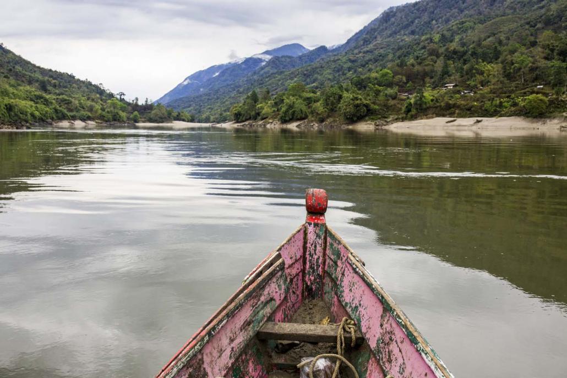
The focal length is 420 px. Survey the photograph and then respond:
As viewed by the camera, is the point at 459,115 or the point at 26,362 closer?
the point at 26,362

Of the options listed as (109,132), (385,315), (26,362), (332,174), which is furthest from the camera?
(109,132)

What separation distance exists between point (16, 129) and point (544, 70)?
8960cm

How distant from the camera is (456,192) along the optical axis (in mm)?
11148

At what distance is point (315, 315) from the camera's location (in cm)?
405

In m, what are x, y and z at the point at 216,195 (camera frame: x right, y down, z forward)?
(-1.79, 0.16, 11.12)

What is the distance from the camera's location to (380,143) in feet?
105

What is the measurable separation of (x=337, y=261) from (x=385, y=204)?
20.5 ft

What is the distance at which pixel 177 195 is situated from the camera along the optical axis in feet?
36.3

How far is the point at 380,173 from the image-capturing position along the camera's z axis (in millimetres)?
14789

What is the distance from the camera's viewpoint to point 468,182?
1250 cm

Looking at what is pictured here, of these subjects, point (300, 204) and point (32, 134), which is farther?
point (32, 134)

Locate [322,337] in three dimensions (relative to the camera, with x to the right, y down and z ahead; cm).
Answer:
(30, 116, 325)

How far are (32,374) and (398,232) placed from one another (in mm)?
5982

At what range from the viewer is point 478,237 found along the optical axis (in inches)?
285

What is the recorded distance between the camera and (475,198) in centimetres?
1041

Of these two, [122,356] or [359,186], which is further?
[359,186]

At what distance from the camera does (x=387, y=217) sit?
28.7ft

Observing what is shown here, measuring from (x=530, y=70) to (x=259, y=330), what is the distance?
86.5 meters

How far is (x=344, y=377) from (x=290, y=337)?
50 centimetres

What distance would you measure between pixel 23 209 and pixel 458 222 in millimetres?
9278

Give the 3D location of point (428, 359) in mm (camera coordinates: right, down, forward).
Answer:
(813, 953, 2328)

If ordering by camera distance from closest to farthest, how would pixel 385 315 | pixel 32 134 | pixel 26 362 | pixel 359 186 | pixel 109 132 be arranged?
pixel 385 315
pixel 26 362
pixel 359 186
pixel 32 134
pixel 109 132
